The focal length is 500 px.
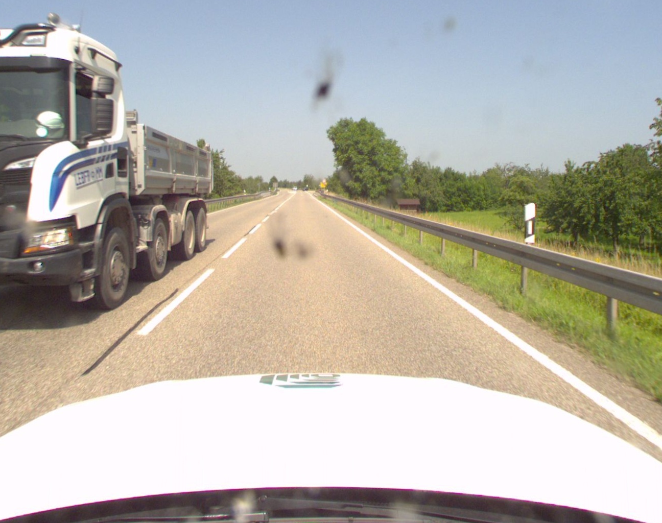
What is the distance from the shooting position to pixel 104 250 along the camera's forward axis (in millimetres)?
6022

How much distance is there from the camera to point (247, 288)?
7.57 metres

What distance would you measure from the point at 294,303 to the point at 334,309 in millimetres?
555

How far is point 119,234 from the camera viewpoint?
6459 millimetres

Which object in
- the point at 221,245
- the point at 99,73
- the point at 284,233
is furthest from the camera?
the point at 284,233

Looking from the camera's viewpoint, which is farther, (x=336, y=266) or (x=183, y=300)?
(x=336, y=266)

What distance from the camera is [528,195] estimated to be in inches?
2914

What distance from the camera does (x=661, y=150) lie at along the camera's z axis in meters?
25.0

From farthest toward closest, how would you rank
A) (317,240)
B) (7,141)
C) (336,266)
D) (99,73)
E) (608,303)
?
(317,240) > (336,266) > (7,141) > (99,73) > (608,303)

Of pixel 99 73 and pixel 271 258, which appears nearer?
pixel 99 73

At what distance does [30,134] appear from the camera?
23.2ft

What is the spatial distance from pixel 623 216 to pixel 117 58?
34281mm

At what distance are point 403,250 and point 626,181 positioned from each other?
27.4 meters

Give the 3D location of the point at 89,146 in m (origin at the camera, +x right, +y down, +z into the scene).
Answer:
(-3.03, -1.39, 5.83)

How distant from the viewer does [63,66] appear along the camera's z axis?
18.7 ft

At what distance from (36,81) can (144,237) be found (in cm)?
268

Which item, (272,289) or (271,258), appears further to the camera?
(271,258)

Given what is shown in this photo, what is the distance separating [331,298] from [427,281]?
1932mm

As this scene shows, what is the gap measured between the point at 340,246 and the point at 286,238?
276 cm

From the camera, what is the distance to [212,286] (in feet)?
25.2

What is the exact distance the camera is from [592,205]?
1310 inches

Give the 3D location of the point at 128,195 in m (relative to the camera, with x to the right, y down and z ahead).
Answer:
(-2.89, -0.90, 6.76)

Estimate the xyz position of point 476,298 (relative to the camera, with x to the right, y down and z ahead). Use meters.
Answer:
(1.92, 0.46, 7.02)
